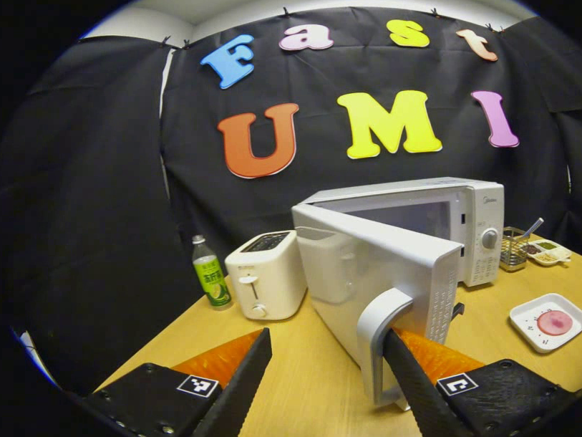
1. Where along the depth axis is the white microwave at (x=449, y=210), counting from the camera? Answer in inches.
13.2
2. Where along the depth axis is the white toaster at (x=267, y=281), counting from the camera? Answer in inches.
15.3
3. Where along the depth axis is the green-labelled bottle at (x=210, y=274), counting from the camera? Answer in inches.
18.4
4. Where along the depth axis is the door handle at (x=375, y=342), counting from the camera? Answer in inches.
4.4
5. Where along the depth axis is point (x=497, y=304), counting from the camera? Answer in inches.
10.1
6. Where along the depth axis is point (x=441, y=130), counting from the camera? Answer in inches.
24.2
